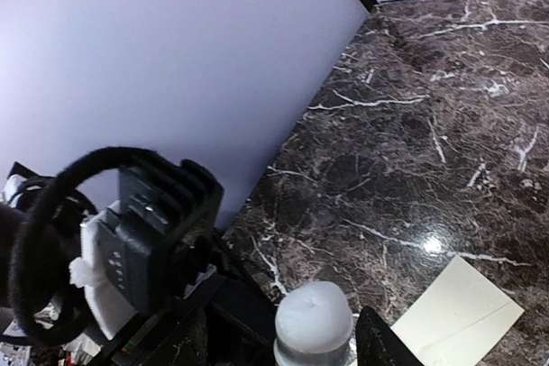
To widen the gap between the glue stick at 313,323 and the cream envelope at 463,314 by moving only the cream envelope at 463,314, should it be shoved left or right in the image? Right.
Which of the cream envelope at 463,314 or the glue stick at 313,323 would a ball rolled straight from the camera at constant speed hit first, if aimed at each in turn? The glue stick.
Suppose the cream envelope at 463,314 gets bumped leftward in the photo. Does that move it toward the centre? Yes.
